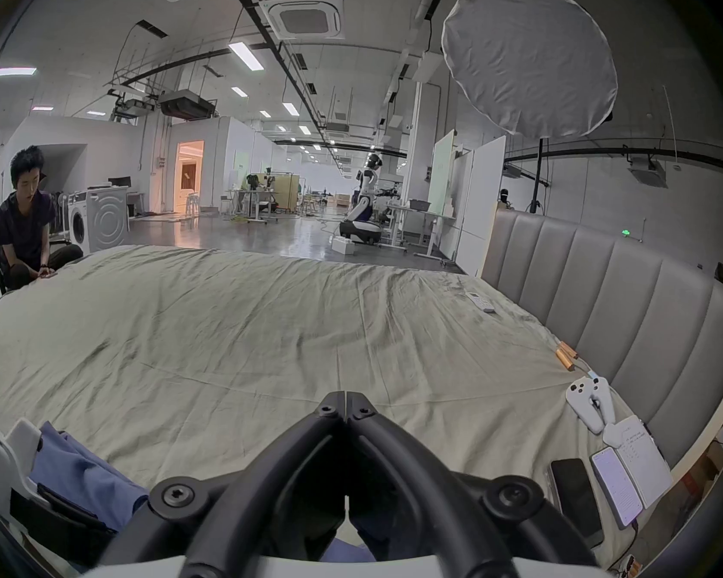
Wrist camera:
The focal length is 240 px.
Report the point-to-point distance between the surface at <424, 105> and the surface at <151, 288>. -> approx. 661.3cm
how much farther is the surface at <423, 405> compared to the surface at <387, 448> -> approx. 27.3cm
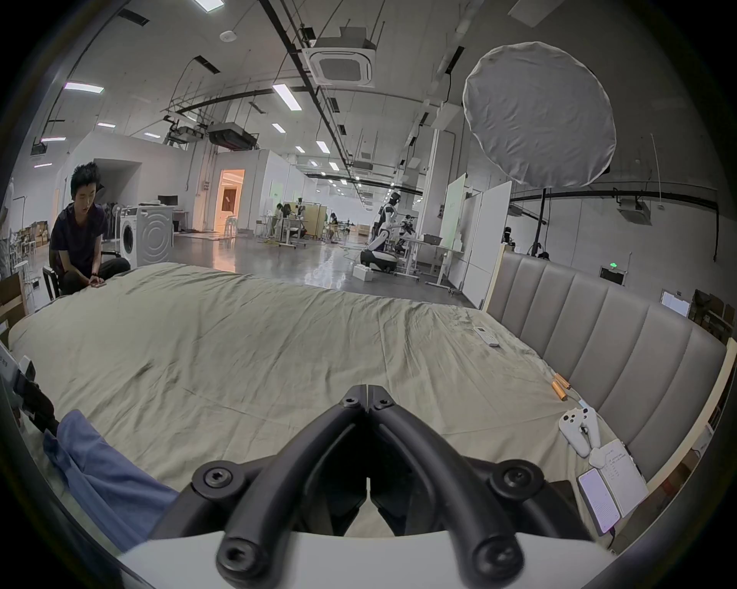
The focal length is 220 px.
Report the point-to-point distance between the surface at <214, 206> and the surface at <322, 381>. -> approx. 806.5cm
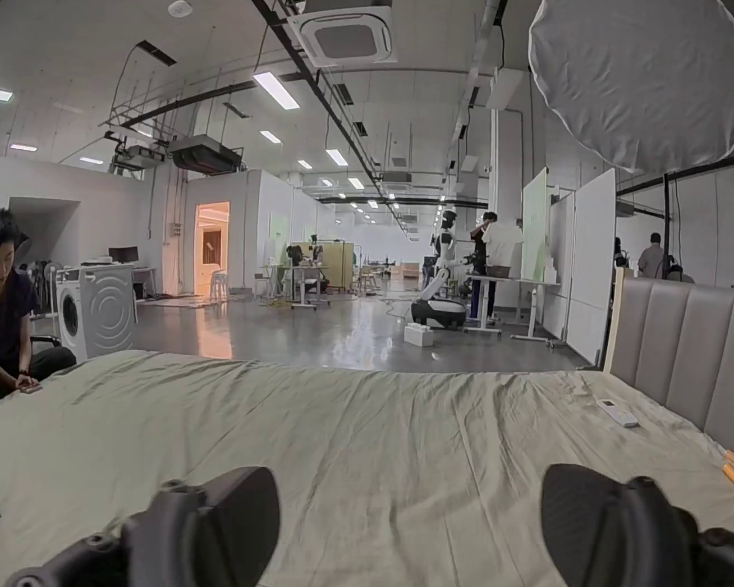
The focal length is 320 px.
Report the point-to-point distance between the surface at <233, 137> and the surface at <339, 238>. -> approx. 367.8cm
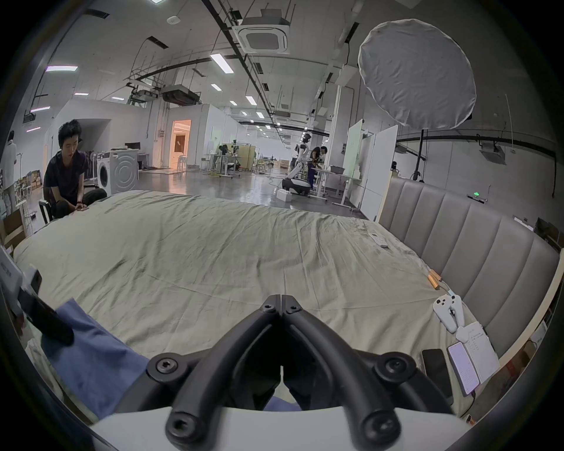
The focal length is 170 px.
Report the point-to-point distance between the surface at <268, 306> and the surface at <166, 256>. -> approx. 45.2cm
